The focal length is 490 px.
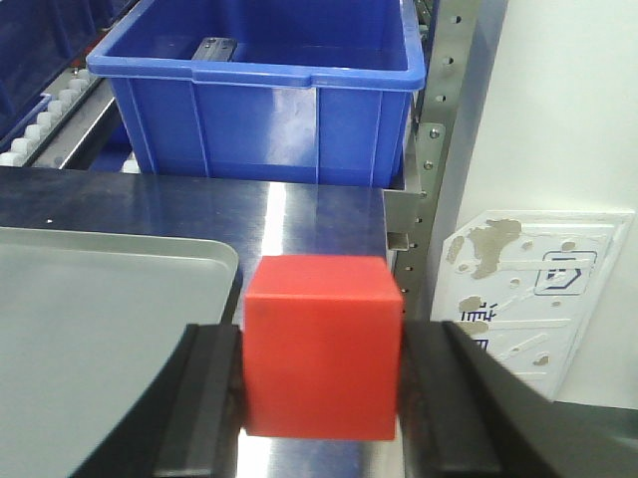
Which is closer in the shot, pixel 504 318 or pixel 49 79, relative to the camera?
pixel 49 79

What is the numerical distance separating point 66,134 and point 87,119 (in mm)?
41

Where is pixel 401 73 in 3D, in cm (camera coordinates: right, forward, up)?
(8.0, 49.5, 14.8)

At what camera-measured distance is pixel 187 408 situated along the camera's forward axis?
84 mm

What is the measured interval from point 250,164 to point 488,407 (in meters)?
0.521

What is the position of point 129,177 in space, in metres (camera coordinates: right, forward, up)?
(-0.221, 0.576, 0.051)

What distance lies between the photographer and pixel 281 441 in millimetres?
318

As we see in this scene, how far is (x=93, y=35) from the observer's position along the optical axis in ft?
2.956

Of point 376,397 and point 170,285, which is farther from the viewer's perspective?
point 170,285

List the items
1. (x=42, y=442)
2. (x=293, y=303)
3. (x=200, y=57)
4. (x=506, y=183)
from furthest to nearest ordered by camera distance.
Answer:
(x=506, y=183), (x=200, y=57), (x=42, y=442), (x=293, y=303)

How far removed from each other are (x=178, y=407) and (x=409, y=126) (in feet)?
2.099

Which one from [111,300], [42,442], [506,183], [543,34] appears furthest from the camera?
[506,183]

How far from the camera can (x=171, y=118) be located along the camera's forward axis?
545 millimetres

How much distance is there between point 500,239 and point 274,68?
0.520 meters

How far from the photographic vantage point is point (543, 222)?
82.5 cm

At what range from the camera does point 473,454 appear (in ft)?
0.258

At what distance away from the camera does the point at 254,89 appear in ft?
1.679

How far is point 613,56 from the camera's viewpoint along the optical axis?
0.680 metres

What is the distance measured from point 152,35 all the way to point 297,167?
0.255 m

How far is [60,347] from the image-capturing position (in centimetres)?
36.5

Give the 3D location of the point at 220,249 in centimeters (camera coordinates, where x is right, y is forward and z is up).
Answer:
(-8.9, 44.4, -2.5)

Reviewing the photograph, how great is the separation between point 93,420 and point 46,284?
0.149 meters

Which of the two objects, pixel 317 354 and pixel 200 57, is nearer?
pixel 317 354
